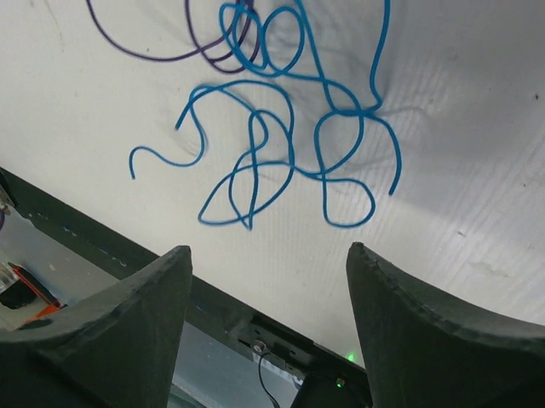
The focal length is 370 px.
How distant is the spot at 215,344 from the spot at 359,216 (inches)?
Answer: 13.7
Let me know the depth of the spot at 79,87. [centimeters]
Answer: 25.6
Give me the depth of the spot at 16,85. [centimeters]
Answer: 30.0
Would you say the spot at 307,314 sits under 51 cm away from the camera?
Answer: Yes
